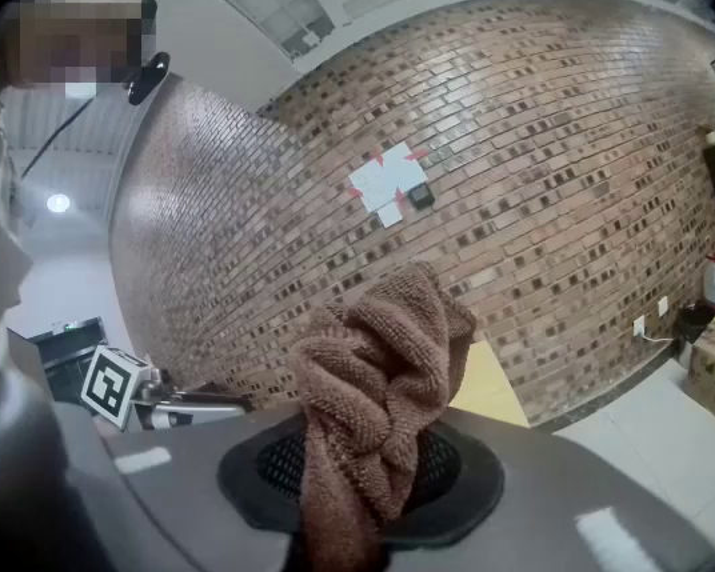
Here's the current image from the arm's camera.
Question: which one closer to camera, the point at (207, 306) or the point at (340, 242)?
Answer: Going with the point at (340, 242).

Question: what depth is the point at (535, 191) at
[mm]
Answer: Around 634 millimetres.

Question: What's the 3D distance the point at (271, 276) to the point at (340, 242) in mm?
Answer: Roughly 498 millimetres in a straight line.

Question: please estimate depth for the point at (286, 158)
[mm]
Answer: Close to 1013 millimetres.

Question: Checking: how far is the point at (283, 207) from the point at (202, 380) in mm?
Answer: I get 2090 millimetres.

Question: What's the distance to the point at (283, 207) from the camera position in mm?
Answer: Depth: 1062 millimetres.

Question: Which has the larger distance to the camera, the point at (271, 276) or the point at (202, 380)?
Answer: My answer is the point at (202, 380).

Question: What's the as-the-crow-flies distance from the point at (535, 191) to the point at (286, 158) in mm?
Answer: It's about 1247 millimetres.

